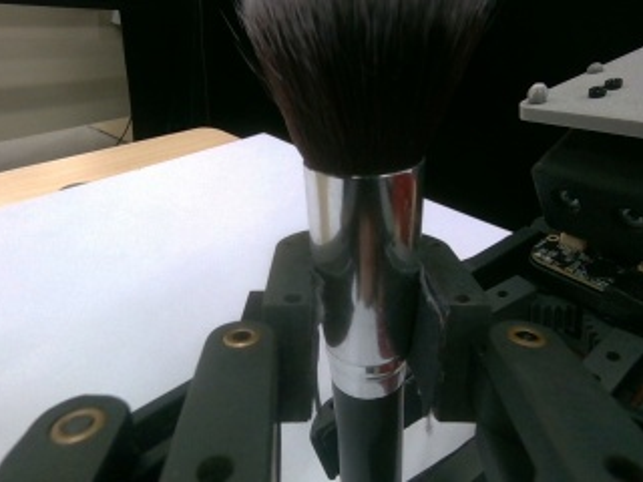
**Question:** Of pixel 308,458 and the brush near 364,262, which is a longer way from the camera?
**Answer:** pixel 308,458

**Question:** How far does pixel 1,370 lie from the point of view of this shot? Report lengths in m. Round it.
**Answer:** 0.22

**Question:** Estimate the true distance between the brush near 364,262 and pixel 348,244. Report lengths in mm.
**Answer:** 5

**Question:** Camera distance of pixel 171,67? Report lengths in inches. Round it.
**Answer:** 50

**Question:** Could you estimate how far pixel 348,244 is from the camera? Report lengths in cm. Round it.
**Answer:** 8

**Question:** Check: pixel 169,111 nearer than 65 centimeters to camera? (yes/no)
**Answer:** no

